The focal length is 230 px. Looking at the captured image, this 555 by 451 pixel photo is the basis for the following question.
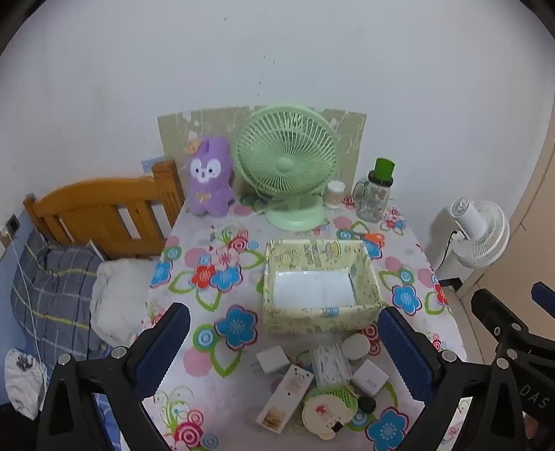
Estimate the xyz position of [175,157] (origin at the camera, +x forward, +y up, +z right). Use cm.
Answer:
(63.6, 21.7, -31.7)

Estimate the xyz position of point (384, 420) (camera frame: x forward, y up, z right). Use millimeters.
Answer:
(249, -336, 186)

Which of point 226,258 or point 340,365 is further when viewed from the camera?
point 226,258

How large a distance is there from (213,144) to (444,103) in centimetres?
74.5

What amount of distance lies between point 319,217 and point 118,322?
0.633 metres

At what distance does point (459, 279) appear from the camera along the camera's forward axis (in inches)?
47.83

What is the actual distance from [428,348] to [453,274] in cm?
164.7

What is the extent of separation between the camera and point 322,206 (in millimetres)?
675

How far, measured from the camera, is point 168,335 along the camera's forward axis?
7.7 centimetres

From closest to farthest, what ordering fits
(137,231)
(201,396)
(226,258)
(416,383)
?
(416,383), (201,396), (226,258), (137,231)

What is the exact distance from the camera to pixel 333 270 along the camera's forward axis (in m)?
0.487

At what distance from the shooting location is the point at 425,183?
72.0cm

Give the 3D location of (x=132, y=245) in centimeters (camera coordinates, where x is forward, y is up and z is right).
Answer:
(82.2, -7.6, -61.8)

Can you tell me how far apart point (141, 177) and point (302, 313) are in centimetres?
65.5

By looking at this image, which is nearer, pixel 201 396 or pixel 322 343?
pixel 201 396

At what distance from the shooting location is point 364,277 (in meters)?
0.404

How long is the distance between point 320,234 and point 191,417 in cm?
52.7

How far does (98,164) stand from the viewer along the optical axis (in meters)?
0.605

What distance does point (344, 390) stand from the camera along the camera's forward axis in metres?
0.299

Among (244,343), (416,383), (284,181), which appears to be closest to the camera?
(416,383)

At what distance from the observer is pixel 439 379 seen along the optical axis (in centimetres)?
4.9

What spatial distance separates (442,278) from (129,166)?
180.1cm

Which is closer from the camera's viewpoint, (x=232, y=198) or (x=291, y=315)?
(x=291, y=315)
